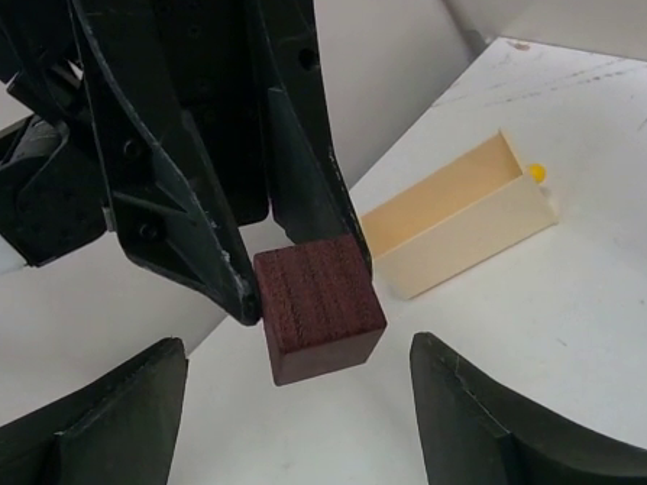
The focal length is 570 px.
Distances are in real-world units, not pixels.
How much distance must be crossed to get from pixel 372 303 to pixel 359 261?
0.55 inches

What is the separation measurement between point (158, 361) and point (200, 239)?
5.5 cm

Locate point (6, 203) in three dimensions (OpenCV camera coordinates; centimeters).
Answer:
(-15.8, -1.9, 28.4)

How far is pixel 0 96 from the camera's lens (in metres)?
0.64

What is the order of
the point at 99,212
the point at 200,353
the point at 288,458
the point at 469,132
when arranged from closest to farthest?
1. the point at 99,212
2. the point at 288,458
3. the point at 469,132
4. the point at 200,353

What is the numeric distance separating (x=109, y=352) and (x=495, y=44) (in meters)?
0.69

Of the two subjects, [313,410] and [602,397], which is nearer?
[602,397]

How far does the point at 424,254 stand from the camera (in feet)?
1.77

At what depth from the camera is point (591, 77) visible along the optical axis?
60.9 cm

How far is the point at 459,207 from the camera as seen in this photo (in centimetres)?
58.2

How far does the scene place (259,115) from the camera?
0.698 feet

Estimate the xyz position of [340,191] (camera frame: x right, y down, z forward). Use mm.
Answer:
(5, -15, 176)

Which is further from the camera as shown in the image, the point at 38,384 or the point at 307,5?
the point at 38,384

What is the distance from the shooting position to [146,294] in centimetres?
82.1

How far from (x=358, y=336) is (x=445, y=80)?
0.80 metres

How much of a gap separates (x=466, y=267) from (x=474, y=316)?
5.7 cm

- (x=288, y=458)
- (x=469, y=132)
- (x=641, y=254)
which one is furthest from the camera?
(x=469, y=132)

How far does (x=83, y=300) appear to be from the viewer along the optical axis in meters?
0.78

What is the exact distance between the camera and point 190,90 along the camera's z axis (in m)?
0.20

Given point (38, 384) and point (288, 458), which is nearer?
point (288, 458)

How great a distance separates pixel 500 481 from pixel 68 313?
0.81 m

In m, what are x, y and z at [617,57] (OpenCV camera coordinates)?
(0.305, -0.192, 0.603)

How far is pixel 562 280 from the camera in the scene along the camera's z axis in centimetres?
48.3
